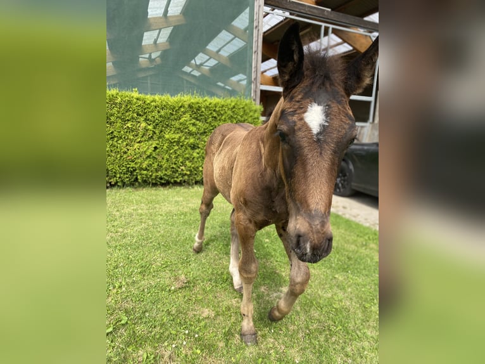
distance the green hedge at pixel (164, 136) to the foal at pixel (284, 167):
3.47 m
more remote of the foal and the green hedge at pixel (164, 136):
the green hedge
